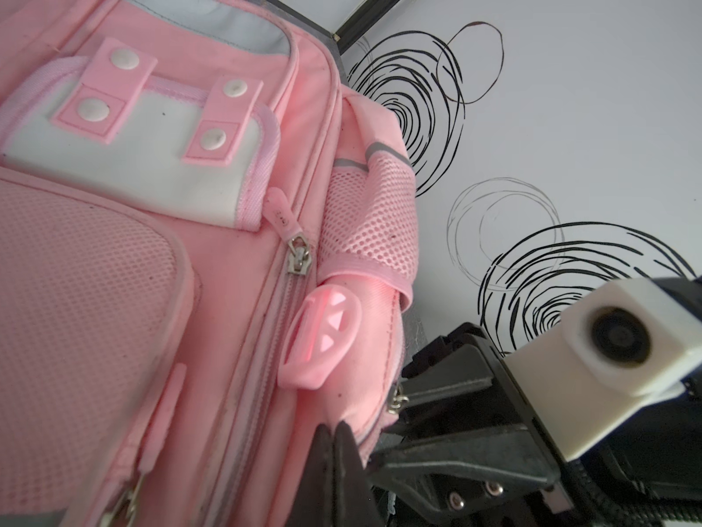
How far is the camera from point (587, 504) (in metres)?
0.134

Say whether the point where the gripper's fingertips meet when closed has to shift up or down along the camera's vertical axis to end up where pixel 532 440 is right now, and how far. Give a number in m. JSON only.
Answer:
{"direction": "down", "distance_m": 0.021}

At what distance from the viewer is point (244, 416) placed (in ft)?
0.338

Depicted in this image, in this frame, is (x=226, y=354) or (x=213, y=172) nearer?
(x=226, y=354)

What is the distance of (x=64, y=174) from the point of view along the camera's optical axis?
4.78 inches

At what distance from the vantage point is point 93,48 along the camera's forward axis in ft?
0.490

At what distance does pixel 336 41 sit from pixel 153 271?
69.8 centimetres

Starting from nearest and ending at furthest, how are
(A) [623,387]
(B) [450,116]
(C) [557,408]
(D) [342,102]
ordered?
(A) [623,387]
(C) [557,408]
(D) [342,102]
(B) [450,116]

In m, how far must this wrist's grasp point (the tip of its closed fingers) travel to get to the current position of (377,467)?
0.030

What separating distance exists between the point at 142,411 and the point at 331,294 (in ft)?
0.238

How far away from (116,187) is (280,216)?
74 millimetres

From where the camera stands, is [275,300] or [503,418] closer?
[275,300]

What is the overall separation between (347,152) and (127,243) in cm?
11.8

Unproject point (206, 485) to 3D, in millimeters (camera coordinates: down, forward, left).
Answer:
(69, 94, 48)

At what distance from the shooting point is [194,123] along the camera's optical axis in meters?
0.149

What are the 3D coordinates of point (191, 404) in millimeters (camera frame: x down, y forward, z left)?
(47, 101, 57)

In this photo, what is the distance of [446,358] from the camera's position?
15.1 centimetres

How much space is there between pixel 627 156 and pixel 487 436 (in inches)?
20.79

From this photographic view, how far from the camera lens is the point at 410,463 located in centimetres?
11.2

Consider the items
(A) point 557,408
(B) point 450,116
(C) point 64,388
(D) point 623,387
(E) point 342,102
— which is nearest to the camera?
(C) point 64,388

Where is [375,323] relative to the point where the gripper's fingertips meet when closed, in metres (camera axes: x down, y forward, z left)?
(-0.030, 0.023, -0.016)

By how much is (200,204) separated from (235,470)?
0.104 metres

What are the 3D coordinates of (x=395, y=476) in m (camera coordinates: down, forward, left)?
(0.078, 0.116, -0.017)

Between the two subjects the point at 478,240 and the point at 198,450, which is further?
the point at 478,240

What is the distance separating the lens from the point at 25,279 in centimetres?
9.5

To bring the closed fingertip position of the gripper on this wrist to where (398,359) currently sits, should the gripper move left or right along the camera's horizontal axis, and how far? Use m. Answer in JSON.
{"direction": "right", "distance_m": 0.025}

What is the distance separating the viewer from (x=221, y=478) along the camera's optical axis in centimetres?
9.6
